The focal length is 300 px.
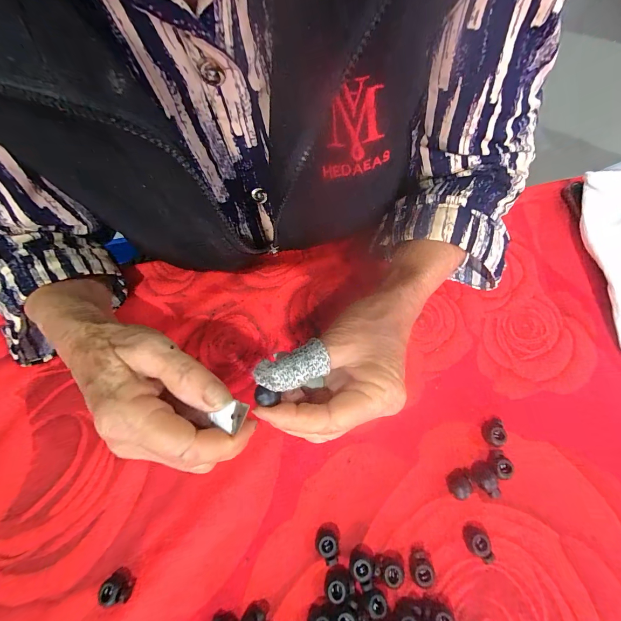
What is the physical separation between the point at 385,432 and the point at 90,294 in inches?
10.09

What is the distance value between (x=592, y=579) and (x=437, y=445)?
0.383ft

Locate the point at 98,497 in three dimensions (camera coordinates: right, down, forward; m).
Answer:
(-0.157, 0.138, 0.225)

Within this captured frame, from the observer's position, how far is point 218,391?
169 mm

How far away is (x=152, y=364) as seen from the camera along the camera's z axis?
0.165 metres

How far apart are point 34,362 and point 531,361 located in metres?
0.421

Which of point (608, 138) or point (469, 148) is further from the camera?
point (608, 138)

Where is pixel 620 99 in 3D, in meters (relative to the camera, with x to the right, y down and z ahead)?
(1.213, -0.825, 1.188)

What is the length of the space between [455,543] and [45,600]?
27.8cm

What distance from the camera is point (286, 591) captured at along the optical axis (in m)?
0.201

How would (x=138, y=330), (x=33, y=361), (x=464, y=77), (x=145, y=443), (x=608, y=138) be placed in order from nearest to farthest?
(x=145, y=443) < (x=138, y=330) < (x=464, y=77) < (x=33, y=361) < (x=608, y=138)

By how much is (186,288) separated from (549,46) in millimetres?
317

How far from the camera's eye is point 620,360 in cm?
24.9

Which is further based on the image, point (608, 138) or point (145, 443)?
point (608, 138)

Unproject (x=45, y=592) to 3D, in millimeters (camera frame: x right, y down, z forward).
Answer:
(-177, 189, 203)

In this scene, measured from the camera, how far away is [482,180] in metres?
0.256

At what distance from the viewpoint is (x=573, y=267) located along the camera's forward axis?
0.927 ft

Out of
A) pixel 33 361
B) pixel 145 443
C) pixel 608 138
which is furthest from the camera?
pixel 608 138

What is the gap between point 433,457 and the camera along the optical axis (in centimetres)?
23.0

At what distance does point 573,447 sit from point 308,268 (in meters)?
0.254

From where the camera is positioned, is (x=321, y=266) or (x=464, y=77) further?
(x=321, y=266)

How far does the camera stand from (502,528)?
8.31 inches

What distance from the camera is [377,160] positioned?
21.2 cm
